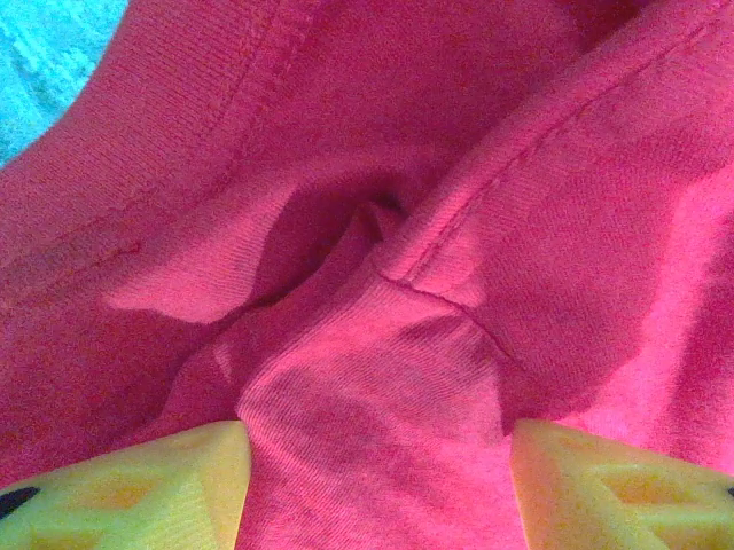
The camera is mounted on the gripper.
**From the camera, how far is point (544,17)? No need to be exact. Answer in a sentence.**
Looking through the camera, point (544,17) is about 8 cm away.

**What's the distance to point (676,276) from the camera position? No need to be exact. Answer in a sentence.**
The distance from the camera to point (676,276) is 9 cm.

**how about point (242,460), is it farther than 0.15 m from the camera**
no

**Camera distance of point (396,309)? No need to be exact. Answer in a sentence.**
Along the camera's viewing axis, point (396,309) is 8 cm out.

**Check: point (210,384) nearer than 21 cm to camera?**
yes

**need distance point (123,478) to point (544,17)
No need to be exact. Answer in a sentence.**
The distance of point (123,478) from point (544,17) is about 11 cm.

